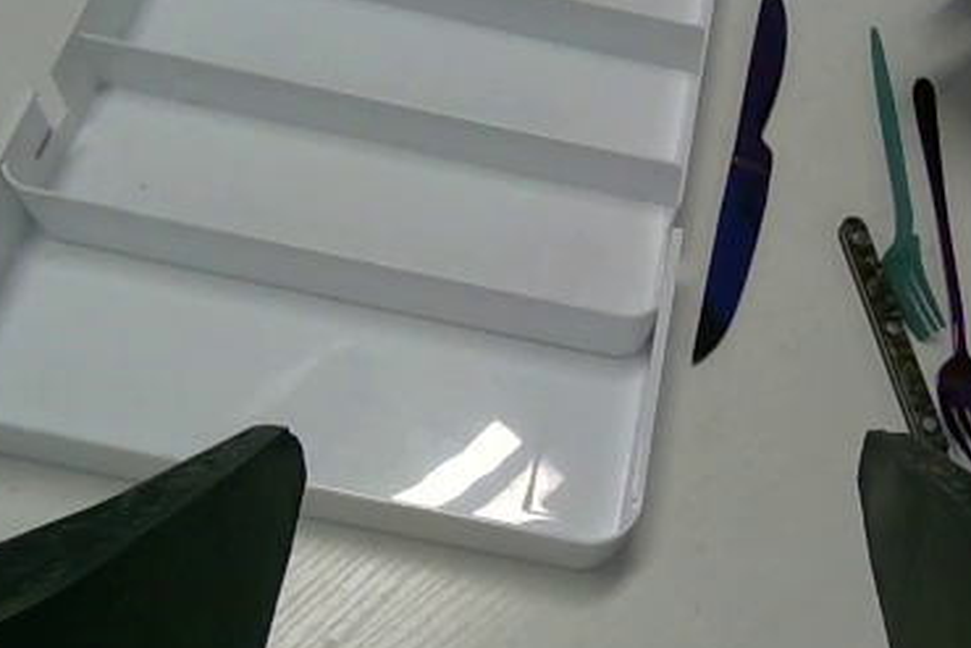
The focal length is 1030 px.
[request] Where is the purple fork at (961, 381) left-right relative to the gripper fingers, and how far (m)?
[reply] right 0.157
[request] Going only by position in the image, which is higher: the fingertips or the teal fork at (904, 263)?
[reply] the teal fork at (904, 263)
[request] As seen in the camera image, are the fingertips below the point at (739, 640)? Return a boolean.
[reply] false
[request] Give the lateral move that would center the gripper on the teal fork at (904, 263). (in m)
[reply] right 0.137
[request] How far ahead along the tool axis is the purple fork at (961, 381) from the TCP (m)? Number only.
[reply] 0.190
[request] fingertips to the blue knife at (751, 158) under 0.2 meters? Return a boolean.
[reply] false
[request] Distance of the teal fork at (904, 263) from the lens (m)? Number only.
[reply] 0.473
